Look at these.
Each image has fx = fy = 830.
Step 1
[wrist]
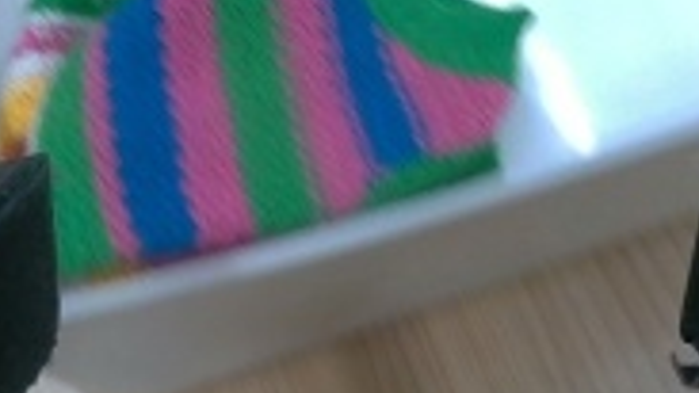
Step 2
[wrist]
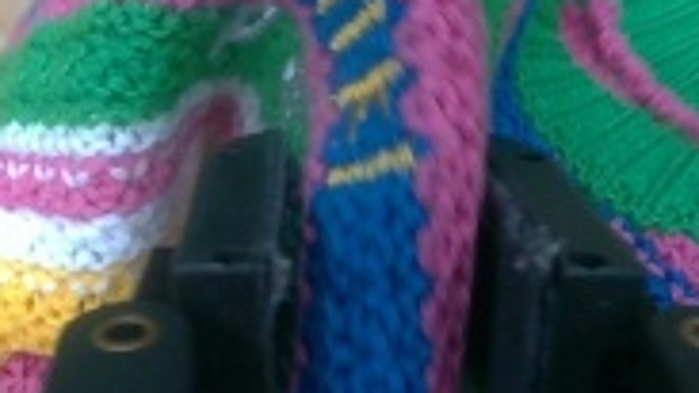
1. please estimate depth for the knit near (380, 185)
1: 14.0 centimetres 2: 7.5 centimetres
2
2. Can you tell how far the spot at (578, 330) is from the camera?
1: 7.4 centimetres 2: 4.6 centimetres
1
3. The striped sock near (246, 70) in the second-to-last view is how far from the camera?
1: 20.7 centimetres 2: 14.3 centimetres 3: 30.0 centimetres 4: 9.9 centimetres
1
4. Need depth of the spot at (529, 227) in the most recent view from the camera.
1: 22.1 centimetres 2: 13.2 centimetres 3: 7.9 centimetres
3
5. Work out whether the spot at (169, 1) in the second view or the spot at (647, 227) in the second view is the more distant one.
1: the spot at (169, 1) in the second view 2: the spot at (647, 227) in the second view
2
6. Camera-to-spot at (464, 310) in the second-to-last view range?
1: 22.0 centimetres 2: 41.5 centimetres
1
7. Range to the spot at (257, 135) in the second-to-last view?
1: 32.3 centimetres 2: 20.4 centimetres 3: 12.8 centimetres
2
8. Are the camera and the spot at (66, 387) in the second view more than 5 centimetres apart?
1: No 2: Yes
2
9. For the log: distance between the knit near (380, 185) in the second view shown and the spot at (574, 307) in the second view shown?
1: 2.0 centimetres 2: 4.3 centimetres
1
